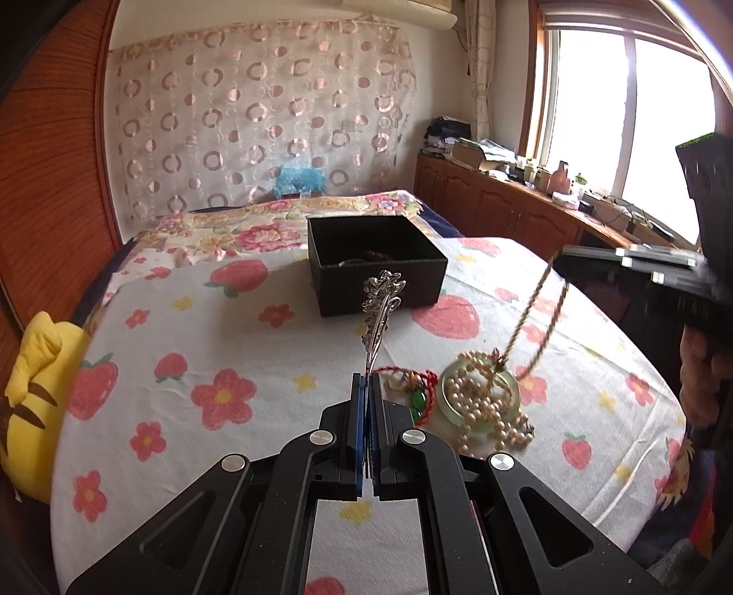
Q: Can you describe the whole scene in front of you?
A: A bedroom is seen past a pair of black gripper jaws holding an ornate silver piece over a white sheet printed with strawberries and flowers. An open black box and some beaded jewelry lie on the sheet, and another black gripper at the right holds a twisted cord or chain. Behind them are a patterned curtain, a long wooden cabinet with clutter on top, and a bright window.
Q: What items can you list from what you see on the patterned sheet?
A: Black open box, beaded jewelry, green ring-shaped item, red cord
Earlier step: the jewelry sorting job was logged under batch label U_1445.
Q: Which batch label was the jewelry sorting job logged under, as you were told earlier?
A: U_1445
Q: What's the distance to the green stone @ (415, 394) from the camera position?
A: about 20.6 cm
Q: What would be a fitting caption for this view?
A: Sorting jewelry on a strawberry-print sheet
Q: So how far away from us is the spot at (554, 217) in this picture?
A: about 112.1 cm
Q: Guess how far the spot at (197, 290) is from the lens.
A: about 29.4 cm
